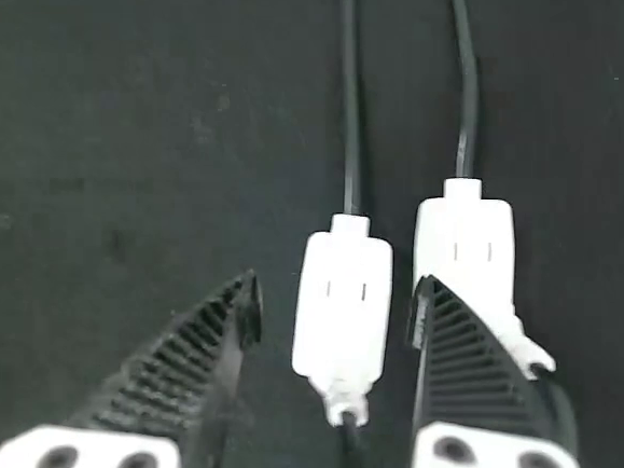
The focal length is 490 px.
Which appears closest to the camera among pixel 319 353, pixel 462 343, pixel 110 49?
pixel 462 343

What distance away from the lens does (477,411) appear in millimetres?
88

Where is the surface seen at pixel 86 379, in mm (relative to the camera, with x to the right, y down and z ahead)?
(-81, 52, 177)

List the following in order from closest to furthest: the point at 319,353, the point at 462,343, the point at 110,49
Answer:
the point at 462,343
the point at 319,353
the point at 110,49

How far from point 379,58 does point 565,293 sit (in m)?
0.109

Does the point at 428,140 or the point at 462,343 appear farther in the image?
the point at 428,140

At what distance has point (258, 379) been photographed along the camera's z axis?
0.586ft

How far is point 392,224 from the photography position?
0.180 metres

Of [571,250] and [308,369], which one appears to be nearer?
[308,369]

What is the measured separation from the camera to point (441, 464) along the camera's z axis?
0.242ft

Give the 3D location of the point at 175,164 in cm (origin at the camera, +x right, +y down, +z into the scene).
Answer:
(-5.0, -2.5, 17.7)

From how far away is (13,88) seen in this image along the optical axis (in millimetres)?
173

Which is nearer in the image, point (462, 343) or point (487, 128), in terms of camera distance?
point (462, 343)

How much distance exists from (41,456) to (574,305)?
0.174 m

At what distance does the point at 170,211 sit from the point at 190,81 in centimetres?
4.8

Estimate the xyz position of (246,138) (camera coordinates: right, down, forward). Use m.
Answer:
(-0.024, -0.035, 0.177)

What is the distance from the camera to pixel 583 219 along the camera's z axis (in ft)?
0.593

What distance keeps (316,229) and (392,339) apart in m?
0.049

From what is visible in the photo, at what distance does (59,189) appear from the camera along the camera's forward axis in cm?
17.5

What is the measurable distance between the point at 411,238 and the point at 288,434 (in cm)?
8.4

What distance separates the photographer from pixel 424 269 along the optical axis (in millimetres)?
166

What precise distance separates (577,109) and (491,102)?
0.031 metres

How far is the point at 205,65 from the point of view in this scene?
17.6 cm
